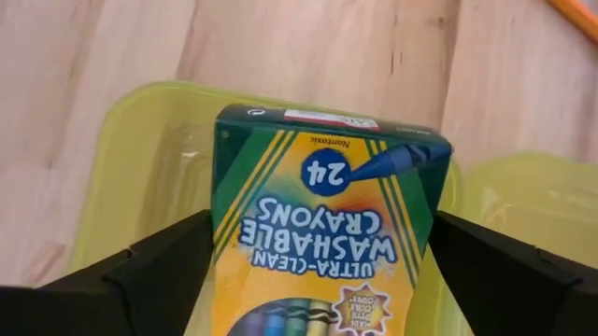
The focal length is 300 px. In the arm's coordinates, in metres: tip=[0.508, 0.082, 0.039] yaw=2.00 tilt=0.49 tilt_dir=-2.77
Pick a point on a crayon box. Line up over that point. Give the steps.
Crayon box: at (321, 237)
Where the gripper would land: (325, 221)
Offset right in the picture ≈ -0.002 m
Offset up in the picture ≈ -0.005 m
Picture right, in the arm's axes = (cos(yaw), sin(yaw)) = (cos(2.00), sin(2.00)) = (-0.416, 0.909)
Picture up, in the arm's axes = (-sin(yaw), cos(yaw)) = (-0.909, -0.416)
Move = offset right * picture right + offset up * picture up = -0.002 * (-0.416, 0.909) + (-0.005) * (-0.909, -0.416) = (0.005, 0.000) m
Goal = tip + move = (0.508, 0.082) + (0.005, 0.000) = (0.513, 0.082) m
Distance to move = sqrt(0.005^2 + 0.000^2) = 0.005 m
Lined up already (within 0.02 m)? 0.005 < 0.02, so yes
